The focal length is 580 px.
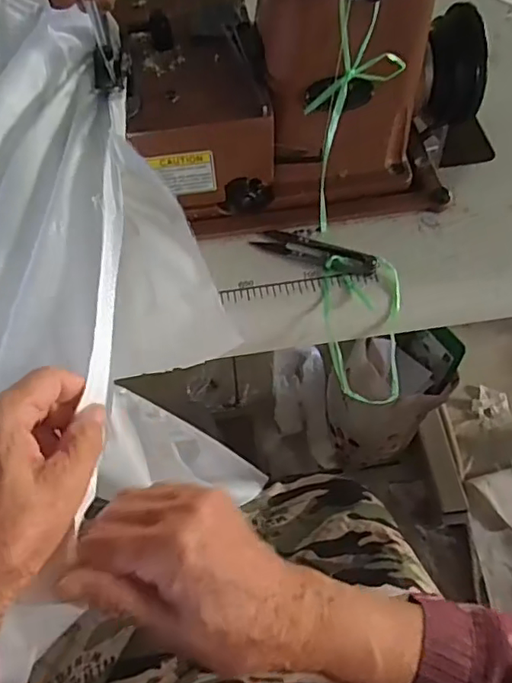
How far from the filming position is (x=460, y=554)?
1002 mm

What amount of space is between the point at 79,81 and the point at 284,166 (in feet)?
0.550

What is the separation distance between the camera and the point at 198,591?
0.265m

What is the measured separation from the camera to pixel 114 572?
0.886ft

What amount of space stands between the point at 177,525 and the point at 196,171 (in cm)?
27.6

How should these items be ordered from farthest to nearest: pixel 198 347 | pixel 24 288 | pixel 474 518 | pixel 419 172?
pixel 474 518
pixel 419 172
pixel 198 347
pixel 24 288

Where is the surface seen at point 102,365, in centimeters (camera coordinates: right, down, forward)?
(-8.8, 1.4, 33.0)

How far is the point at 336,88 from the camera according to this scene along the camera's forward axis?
15.78 inches

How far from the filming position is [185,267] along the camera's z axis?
381 millimetres

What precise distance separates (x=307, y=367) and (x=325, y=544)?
1.944ft

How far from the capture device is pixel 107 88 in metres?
0.428

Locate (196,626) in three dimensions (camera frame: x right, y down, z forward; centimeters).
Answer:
(-2.8, 13.2, 26.7)

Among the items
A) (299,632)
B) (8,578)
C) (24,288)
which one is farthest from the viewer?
(24,288)

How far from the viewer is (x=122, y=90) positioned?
1.401 feet

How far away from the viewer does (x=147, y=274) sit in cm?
40.2

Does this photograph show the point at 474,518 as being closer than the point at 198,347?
No

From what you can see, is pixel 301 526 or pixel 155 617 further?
pixel 301 526

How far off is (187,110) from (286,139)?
8.1cm

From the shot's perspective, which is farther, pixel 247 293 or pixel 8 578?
pixel 247 293

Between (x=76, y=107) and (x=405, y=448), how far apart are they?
83.6 centimetres

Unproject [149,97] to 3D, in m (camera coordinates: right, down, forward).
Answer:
(-0.079, -0.180, 0.427)

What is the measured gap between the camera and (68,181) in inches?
15.03

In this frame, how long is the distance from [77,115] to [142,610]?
1.083 ft
